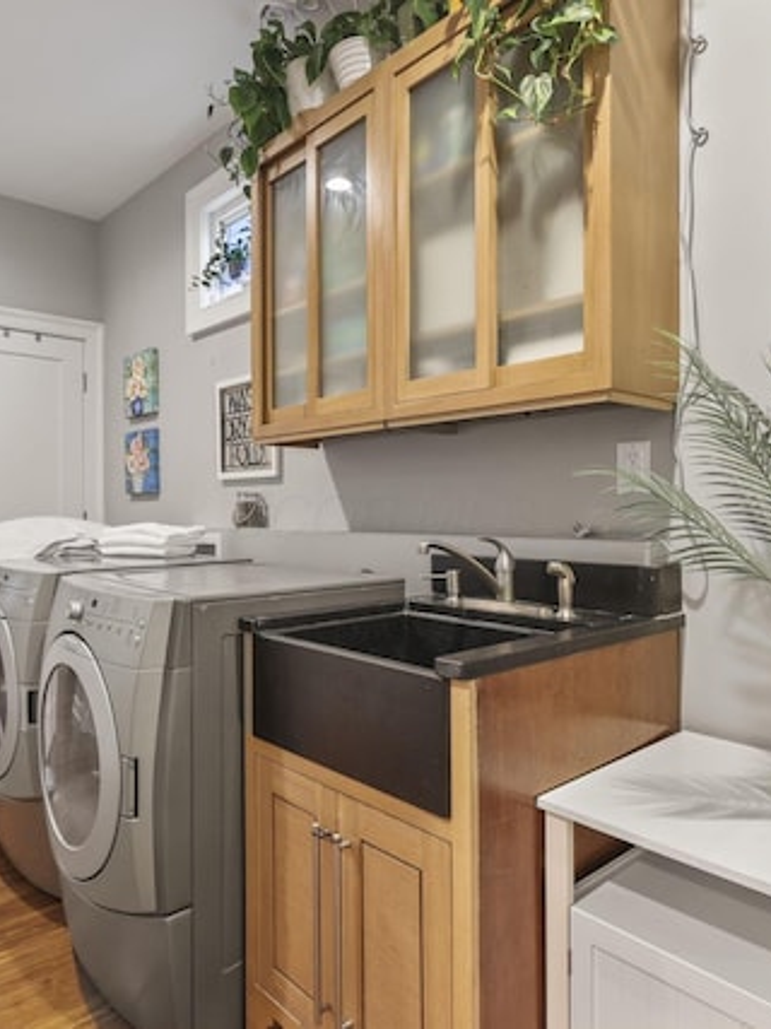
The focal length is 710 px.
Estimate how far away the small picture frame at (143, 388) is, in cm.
358.8
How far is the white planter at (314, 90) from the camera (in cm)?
195.6
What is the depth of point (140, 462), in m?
3.592
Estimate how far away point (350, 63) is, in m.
1.830
